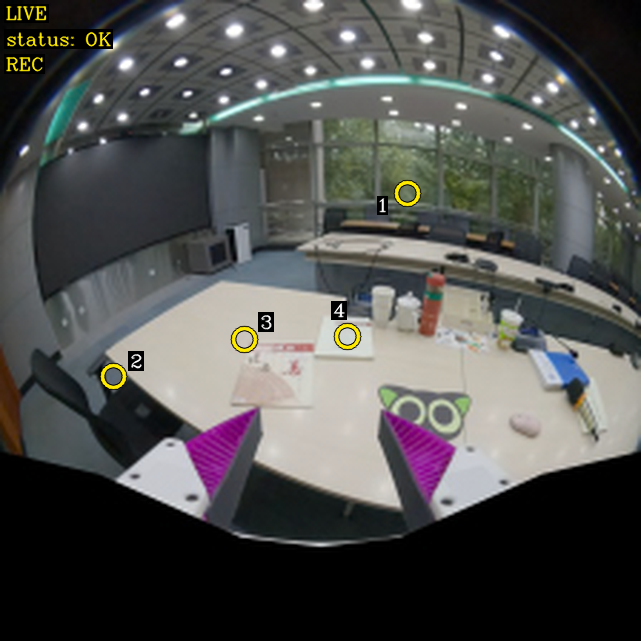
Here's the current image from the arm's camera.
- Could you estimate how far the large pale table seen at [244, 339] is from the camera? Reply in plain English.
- The camera is 87 cm from the large pale table seen at [244, 339].
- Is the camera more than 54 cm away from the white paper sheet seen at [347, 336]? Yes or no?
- yes
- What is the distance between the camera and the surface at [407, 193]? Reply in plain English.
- 453 cm, roughly.
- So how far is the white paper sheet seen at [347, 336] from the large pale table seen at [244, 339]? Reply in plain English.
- The distance is about 36 cm.
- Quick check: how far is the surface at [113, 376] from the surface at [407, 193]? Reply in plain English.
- It's about 576 cm.
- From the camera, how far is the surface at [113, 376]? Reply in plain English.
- The camera is 180 cm from the surface at [113, 376].
